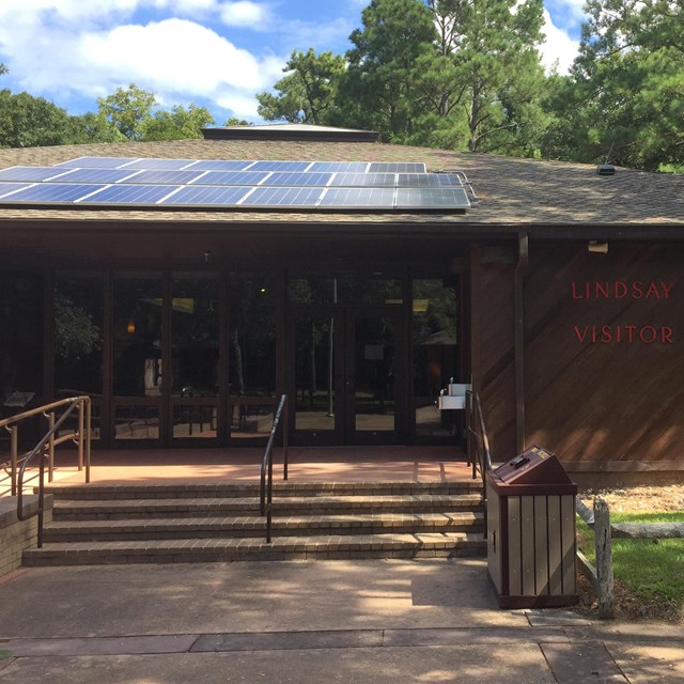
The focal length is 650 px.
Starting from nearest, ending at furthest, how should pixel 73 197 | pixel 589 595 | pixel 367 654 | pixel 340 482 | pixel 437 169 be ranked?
1. pixel 367 654
2. pixel 589 595
3. pixel 340 482
4. pixel 73 197
5. pixel 437 169

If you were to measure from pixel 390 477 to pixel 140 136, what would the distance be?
138 ft

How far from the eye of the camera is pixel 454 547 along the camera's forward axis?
6223mm

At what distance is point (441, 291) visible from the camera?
33.3 feet

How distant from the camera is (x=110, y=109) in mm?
43938

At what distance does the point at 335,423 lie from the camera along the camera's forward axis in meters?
9.98

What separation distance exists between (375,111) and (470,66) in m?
5.07

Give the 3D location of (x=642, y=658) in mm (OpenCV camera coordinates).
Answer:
(1875, 1975, 4066)

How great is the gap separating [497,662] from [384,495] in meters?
3.08

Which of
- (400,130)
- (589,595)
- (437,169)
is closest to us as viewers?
(589,595)

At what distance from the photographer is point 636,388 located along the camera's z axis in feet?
27.2

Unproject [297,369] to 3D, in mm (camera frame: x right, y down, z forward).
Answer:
(-686, 422, 10094)

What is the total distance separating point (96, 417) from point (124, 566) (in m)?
4.34

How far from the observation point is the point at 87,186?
9.94m

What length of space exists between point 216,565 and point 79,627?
4.93 ft

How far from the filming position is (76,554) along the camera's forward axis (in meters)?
6.24

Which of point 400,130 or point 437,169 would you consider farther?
point 400,130

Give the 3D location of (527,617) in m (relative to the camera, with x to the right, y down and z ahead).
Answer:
(1.35, 2.00, 4.75)

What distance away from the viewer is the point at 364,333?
33.2ft

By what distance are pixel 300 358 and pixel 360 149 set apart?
716cm

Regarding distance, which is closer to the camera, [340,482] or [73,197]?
[340,482]

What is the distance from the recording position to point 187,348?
10078 millimetres
